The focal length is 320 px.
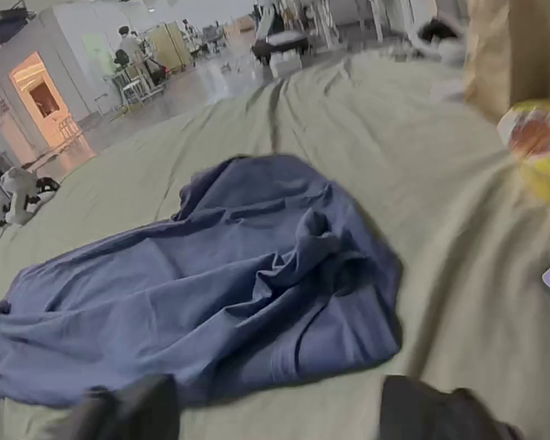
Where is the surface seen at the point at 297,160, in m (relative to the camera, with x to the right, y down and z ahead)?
(0.032, -0.084, 0.442)

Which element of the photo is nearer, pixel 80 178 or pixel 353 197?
pixel 353 197

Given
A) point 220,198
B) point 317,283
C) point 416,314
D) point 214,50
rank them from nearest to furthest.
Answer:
point 416,314
point 317,283
point 220,198
point 214,50

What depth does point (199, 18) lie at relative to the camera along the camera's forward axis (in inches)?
229.10

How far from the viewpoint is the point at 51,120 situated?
5990 millimetres

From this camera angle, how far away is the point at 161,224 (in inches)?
17.09

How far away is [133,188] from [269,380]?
536mm

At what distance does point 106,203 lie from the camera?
2.023 feet

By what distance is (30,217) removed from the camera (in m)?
0.852

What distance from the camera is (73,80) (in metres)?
5.690

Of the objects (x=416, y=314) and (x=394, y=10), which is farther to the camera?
(x=394, y=10)

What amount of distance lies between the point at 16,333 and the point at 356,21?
5750mm

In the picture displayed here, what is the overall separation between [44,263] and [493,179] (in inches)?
29.07

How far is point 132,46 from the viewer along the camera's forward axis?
5.355m

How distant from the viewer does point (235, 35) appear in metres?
6.042

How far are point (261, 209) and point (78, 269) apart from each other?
1.024 ft

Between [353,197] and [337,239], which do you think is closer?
[337,239]

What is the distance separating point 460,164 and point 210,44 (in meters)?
7.058

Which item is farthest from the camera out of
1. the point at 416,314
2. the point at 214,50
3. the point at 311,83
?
the point at 214,50

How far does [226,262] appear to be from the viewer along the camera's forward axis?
0.340m

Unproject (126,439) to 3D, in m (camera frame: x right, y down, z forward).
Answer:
(-0.032, 0.046, 0.052)

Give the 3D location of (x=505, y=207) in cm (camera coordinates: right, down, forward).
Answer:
(23.7, -1.8, 27.0)

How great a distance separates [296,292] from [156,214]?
1.049 ft
